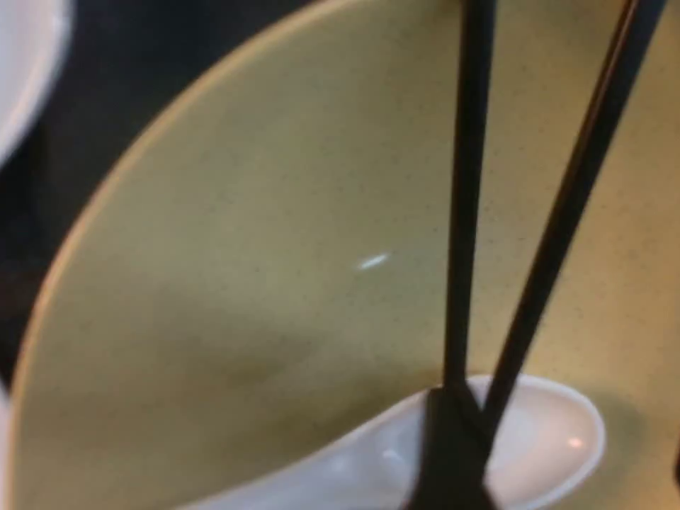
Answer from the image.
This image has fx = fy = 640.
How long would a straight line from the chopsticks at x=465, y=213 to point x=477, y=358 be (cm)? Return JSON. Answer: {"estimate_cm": 4.9}
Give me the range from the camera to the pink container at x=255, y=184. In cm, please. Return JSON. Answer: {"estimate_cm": null}
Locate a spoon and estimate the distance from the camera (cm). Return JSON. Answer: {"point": [535, 431], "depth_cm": 19.2}
